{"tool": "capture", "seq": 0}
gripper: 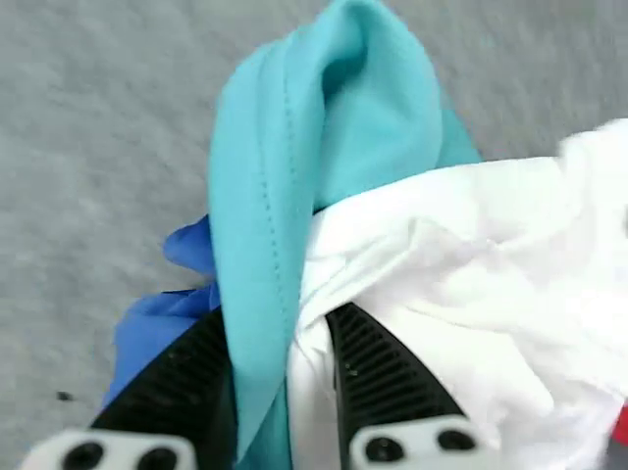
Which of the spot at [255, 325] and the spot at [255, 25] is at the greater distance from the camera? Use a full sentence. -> Depth comparison of the spot at [255, 325] and the spot at [255, 25]: the farther is the spot at [255, 25].
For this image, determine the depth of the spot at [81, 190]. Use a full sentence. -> Along the camera's viewing axis, the spot at [81, 190] is 19.9 cm out.
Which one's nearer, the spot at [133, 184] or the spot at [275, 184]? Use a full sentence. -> Depth-wise, of the spot at [133, 184] and the spot at [275, 184], the nearer is the spot at [275, 184].
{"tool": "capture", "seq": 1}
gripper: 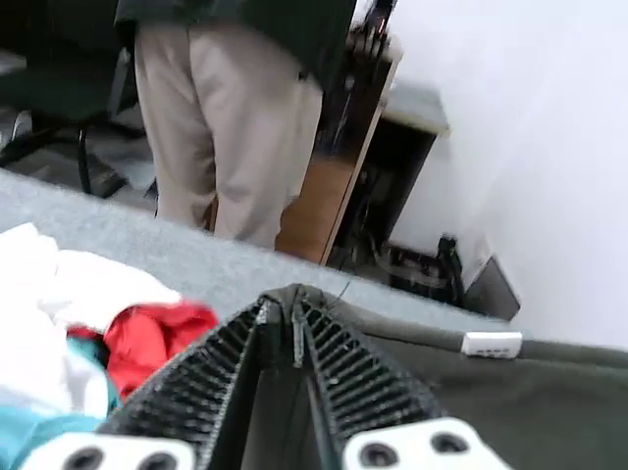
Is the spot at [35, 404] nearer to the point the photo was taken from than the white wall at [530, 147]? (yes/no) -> Yes.
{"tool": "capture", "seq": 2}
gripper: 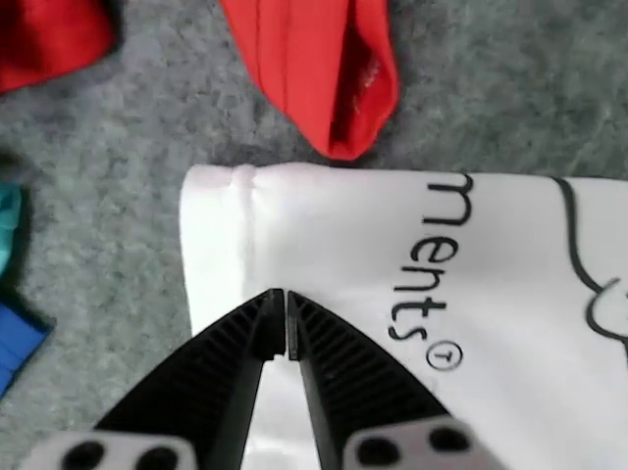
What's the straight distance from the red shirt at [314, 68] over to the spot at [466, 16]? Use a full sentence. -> The vector from the red shirt at [314, 68] to the spot at [466, 16] has a length of 4.5 cm.
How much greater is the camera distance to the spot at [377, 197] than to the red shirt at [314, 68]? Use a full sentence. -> Compared with the red shirt at [314, 68], the spot at [377, 197] is farther from the lens by 3.0 cm.
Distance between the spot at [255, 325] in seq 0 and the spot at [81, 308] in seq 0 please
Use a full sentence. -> The spot at [255, 325] in seq 0 and the spot at [81, 308] in seq 0 are 12.8 cm apart.
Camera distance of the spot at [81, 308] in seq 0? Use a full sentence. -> Seen from the camera, the spot at [81, 308] in seq 0 lies at a depth of 19.9 cm.
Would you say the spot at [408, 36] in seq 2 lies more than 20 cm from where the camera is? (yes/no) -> No.
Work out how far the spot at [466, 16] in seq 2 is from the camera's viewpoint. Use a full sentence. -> The estimated depth of the spot at [466, 16] in seq 2 from the camera is 11.0 cm.
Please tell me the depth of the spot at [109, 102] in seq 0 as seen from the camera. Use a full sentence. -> Looking through the camera, the spot at [109, 102] in seq 0 is about 20.0 cm away.
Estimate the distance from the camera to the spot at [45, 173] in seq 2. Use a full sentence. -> The camera depth at the spot at [45, 173] in seq 2 is 12.7 cm.
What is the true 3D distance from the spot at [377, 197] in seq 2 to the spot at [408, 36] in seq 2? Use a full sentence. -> The 3D distance between the spot at [377, 197] in seq 2 and the spot at [408, 36] in seq 2 comes to 4.2 cm.
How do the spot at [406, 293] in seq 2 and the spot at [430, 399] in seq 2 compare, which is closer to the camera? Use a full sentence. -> The nearer to the camera, of the spot at [406, 293] in seq 2 and the spot at [430, 399] in seq 2, is the spot at [430, 399] in seq 2.
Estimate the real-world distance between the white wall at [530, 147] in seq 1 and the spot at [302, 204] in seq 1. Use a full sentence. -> As the crow flies, the white wall at [530, 147] in seq 1 to the spot at [302, 204] in seq 1 is 69.6 cm.
